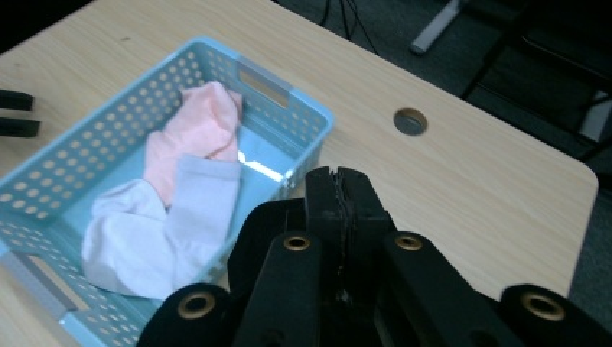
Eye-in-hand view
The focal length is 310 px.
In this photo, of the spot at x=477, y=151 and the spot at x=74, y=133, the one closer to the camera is the spot at x=74, y=133.
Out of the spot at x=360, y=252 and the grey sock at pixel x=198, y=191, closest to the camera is the spot at x=360, y=252.
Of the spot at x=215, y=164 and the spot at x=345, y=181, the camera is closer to the spot at x=345, y=181.
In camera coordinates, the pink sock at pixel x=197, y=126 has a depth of 40.7 cm.
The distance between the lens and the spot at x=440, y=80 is 129.4 cm.
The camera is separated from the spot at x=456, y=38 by 141.3 cm.
